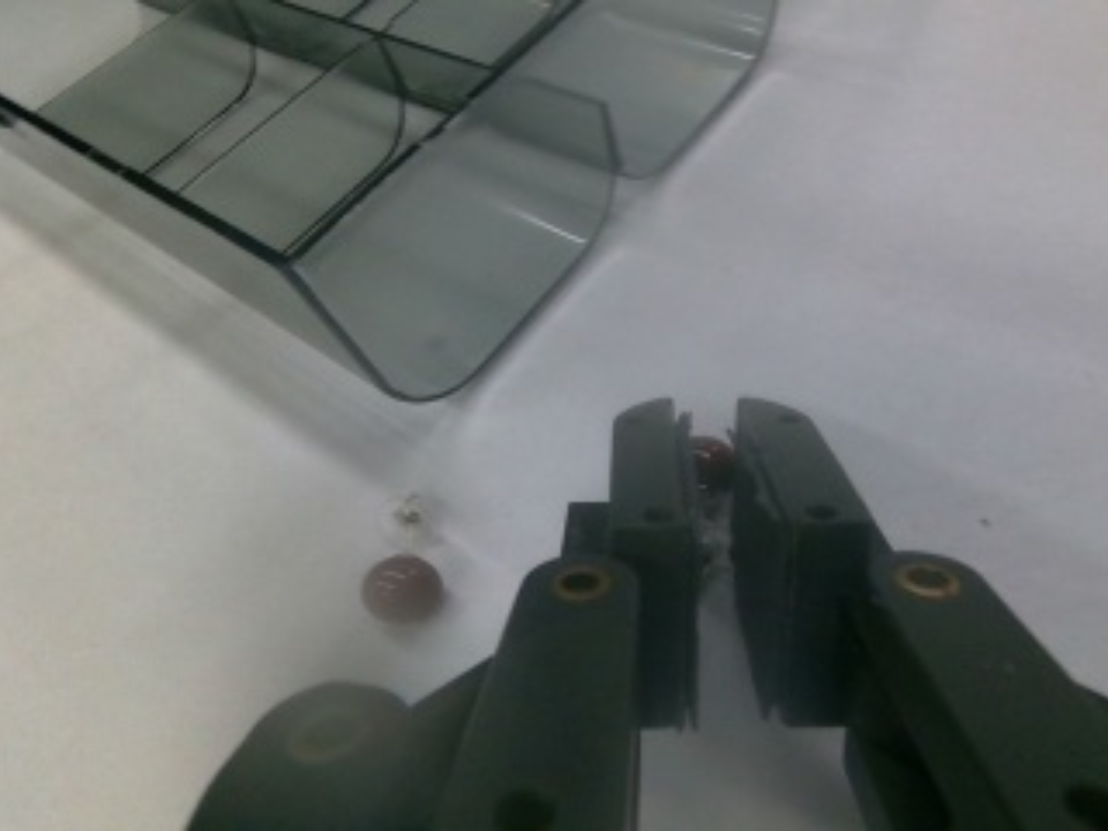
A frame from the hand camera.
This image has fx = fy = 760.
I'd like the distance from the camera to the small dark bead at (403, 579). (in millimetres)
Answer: 107 millimeters
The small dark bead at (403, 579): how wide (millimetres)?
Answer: 11 millimeters
